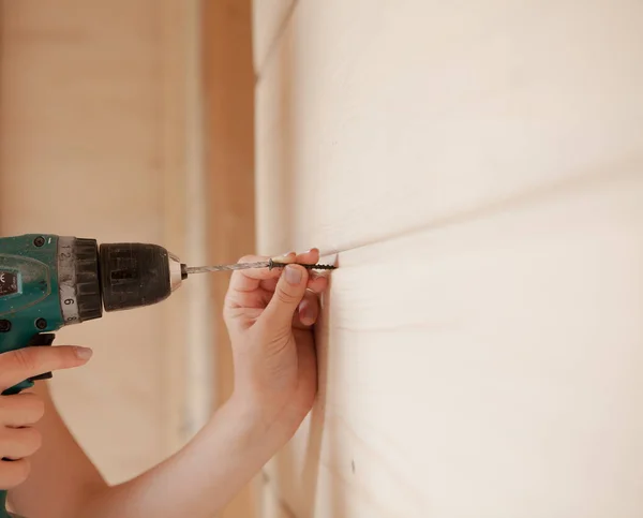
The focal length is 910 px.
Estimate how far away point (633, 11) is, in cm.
34.0
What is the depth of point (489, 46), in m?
0.394
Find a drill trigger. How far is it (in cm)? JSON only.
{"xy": [38, 343], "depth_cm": 61.2}
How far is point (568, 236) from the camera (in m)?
0.360
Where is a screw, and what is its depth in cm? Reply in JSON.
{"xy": [305, 266], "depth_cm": 59.3}
